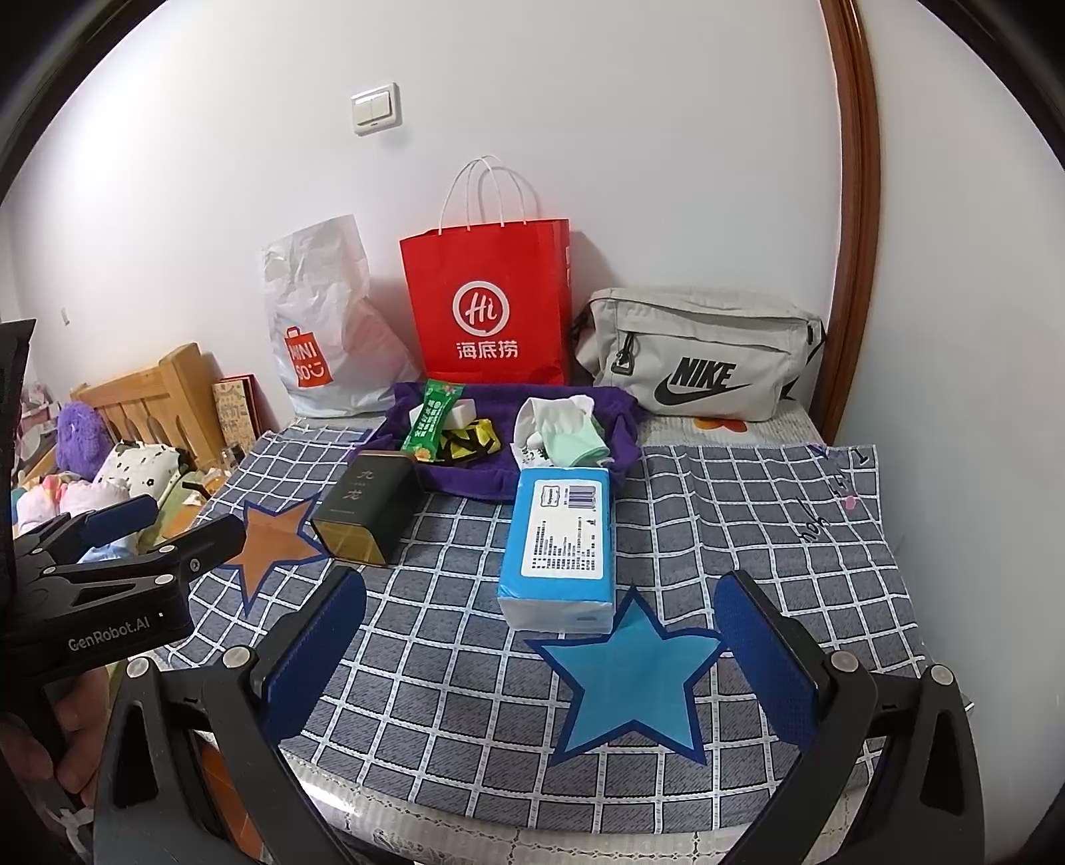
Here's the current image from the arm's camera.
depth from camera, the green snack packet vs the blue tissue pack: farther
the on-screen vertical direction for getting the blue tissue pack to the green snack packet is up
